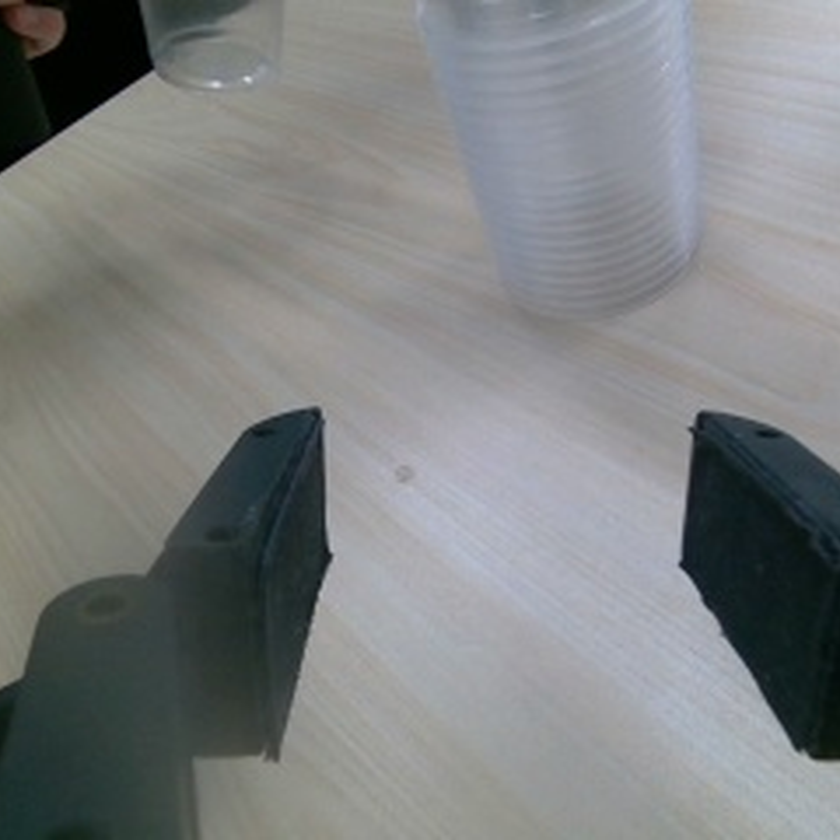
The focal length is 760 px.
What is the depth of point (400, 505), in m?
0.22
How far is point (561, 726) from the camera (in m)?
0.17
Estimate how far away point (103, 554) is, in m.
0.24
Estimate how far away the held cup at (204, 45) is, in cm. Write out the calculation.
Actual size ≈ 4.6 cm
Edges: (148, 45), (278, 45)
Size in the image = 278 - 148 = 130 px
Depth = focal length * actual size / size in the image = 760 * 4.6 / 130 = 26.9 cm
